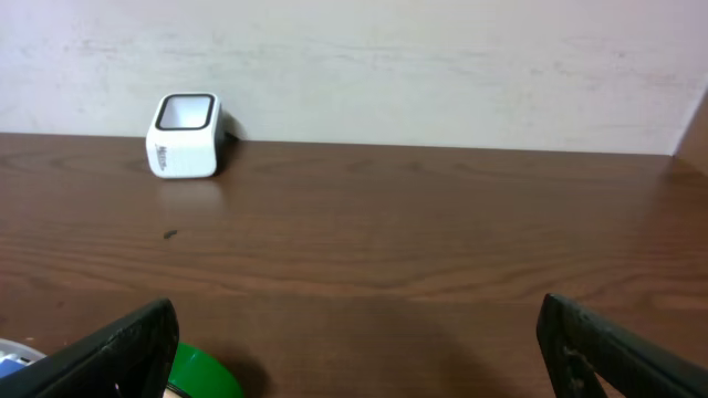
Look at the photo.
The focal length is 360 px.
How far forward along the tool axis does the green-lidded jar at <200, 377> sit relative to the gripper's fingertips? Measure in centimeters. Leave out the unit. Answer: 6.1
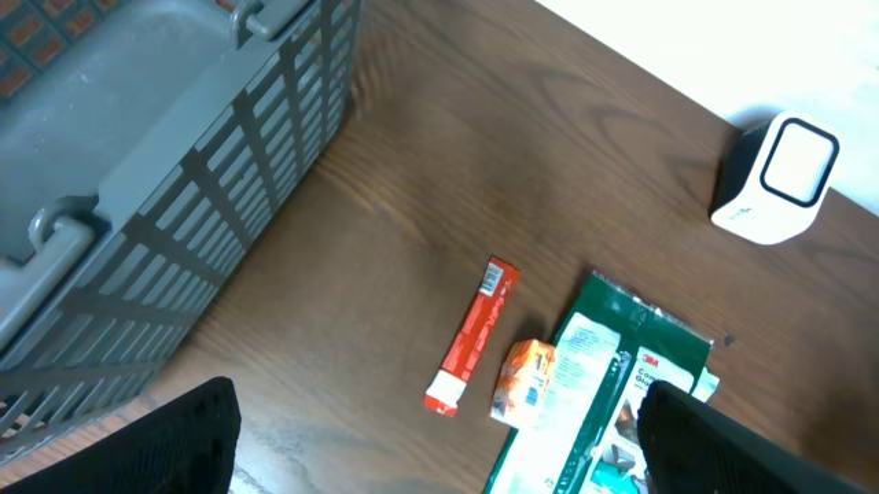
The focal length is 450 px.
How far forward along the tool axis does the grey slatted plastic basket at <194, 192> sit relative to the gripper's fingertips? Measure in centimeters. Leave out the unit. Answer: 13.9
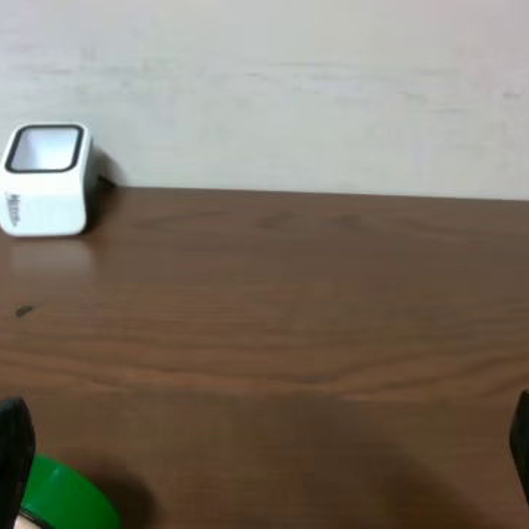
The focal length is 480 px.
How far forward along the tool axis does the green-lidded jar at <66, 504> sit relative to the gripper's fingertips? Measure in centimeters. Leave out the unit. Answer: 6.0
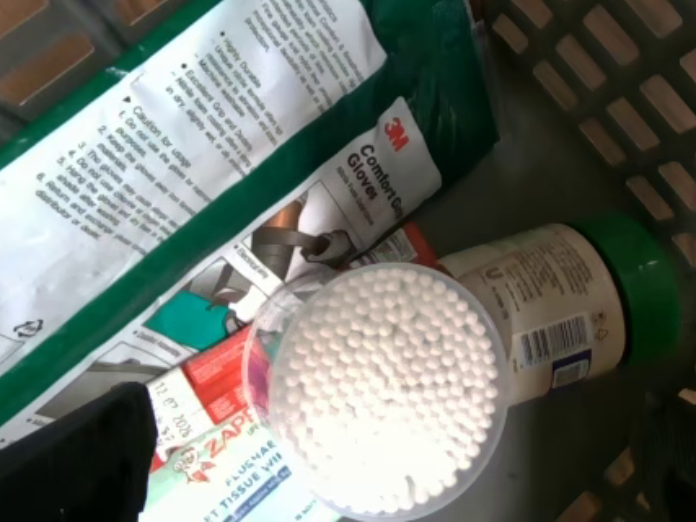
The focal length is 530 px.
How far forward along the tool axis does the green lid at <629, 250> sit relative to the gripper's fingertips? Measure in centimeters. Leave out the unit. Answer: 11.6
